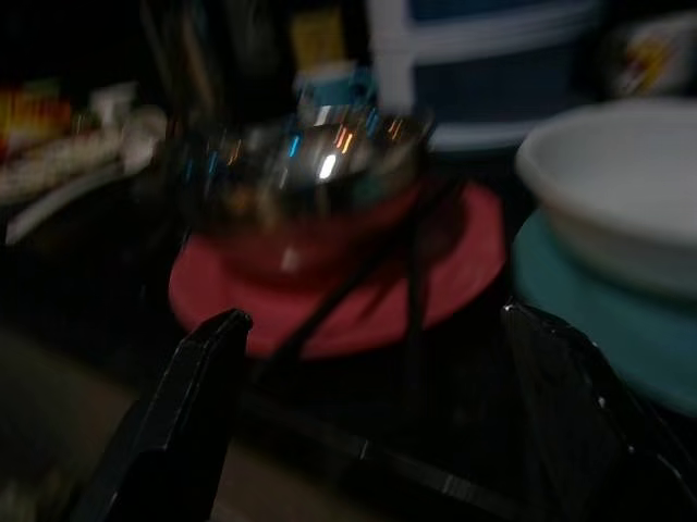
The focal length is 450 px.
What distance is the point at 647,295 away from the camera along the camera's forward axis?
0.201 m

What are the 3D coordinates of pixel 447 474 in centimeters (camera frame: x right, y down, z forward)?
(3.5, 7.8, 16.0)

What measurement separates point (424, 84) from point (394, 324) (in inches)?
12.55

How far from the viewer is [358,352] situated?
0.216 meters

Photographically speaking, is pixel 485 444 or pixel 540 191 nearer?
pixel 485 444

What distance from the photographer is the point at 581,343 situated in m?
0.081

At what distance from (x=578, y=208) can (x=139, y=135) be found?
23.42 inches

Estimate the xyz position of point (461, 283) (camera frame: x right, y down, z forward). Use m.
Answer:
(0.057, 0.011, 0.229)

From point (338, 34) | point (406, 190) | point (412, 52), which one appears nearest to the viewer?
point (406, 190)

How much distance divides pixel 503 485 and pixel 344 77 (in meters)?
0.507

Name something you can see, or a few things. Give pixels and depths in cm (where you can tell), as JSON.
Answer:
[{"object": "red plate", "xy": [459, 273], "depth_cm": 23.7}, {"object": "steel bowl", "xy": [294, 178]}]

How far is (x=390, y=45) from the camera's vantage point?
1.409ft

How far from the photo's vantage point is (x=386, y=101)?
47.1 cm

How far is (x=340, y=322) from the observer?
0.735 ft

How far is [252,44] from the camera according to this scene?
584 mm

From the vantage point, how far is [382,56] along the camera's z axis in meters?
0.443

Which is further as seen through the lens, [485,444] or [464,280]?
[464,280]

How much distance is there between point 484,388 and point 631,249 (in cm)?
8.1
